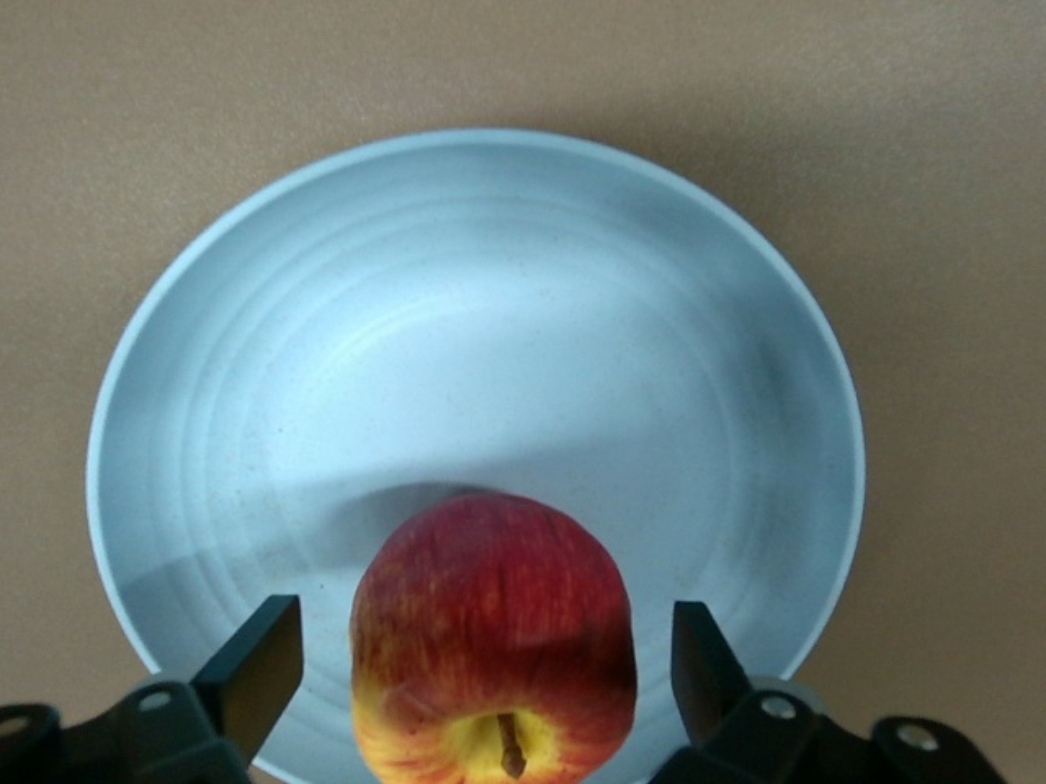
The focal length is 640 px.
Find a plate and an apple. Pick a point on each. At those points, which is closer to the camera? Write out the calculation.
Plate: pixel (442, 314), depth ≈ 16.5 cm
Apple: pixel (492, 616), depth ≈ 13.1 cm
Comparison: 13.1 < 16.5
Closer: apple
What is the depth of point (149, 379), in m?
0.151
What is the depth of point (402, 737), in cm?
13.2
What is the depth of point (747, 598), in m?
0.189
